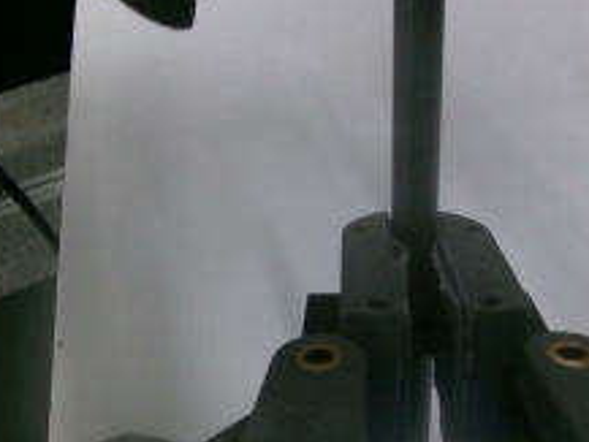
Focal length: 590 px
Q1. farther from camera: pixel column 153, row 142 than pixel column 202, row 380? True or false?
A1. True.

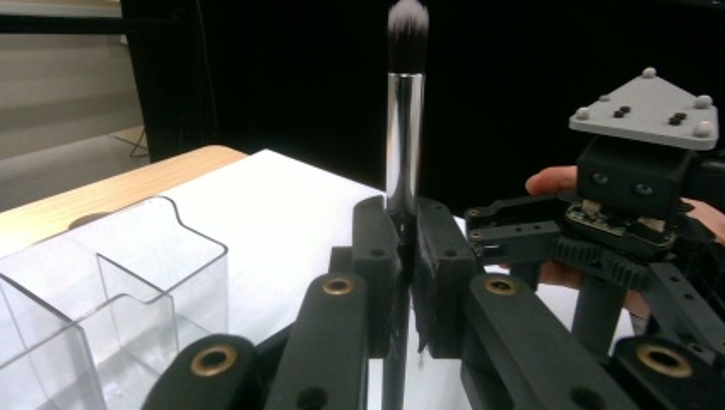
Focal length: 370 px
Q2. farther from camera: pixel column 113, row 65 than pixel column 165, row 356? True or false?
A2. True.

